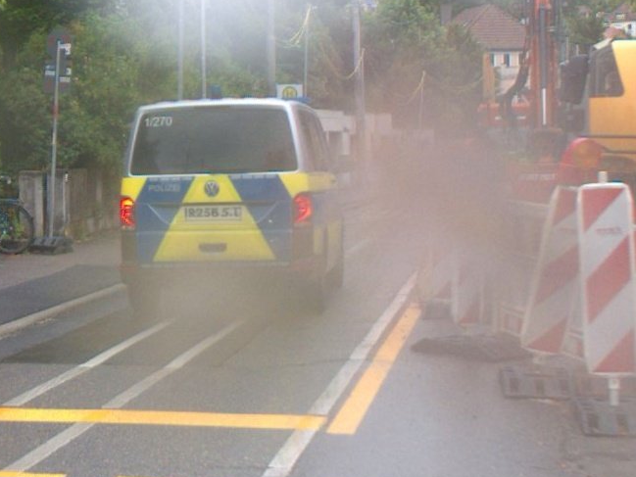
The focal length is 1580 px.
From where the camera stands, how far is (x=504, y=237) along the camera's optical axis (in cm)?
1241

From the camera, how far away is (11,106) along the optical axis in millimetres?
24716

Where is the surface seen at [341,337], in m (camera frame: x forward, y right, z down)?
(13.24, 0.19, 0.77)

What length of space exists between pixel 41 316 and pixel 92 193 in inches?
467

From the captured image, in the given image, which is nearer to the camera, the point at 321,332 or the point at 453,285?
the point at 321,332

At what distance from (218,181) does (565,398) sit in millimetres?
4719

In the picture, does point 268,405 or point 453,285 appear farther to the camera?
point 453,285

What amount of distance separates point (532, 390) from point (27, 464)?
347 cm

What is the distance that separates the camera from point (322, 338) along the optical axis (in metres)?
13.0

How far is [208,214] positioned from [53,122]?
1131 cm

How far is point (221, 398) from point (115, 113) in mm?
17254

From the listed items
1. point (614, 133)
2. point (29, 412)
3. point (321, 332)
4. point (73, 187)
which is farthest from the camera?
point (73, 187)

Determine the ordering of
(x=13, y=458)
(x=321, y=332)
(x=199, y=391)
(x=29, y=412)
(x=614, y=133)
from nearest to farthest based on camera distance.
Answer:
(x=13, y=458), (x=29, y=412), (x=199, y=391), (x=321, y=332), (x=614, y=133)

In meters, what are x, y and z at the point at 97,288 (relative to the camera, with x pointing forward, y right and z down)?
(17.16, -2.39, 0.53)

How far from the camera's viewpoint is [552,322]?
1028cm

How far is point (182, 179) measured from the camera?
13.9 m

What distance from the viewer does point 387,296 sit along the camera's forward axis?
16.6 m

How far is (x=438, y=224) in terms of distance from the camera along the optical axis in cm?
1214

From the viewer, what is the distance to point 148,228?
1394 cm

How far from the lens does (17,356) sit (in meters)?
12.1

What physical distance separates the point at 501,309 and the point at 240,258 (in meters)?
2.49

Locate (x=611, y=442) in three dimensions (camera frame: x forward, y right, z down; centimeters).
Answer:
(891, 155, 104)

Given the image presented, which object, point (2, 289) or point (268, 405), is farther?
point (2, 289)
